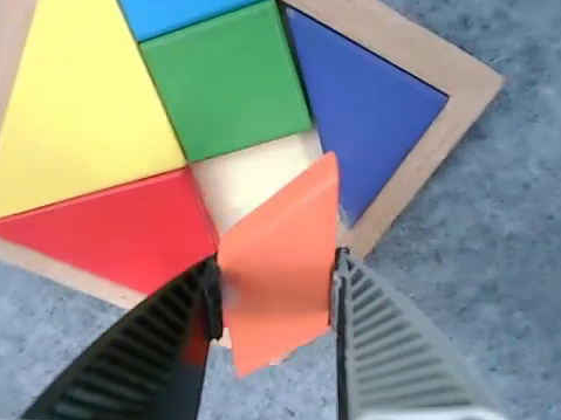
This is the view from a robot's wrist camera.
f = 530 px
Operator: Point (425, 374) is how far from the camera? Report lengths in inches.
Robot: approx. 3.5 inches
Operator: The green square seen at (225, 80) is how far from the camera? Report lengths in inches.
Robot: approx. 5.2 inches
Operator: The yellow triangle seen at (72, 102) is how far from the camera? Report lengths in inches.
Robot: approx. 5.3 inches
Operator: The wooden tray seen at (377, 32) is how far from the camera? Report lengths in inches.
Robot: approx. 5.1 inches
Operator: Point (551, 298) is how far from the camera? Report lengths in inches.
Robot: approx. 7.3 inches
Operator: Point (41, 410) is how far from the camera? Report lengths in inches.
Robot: approx. 3.2 inches
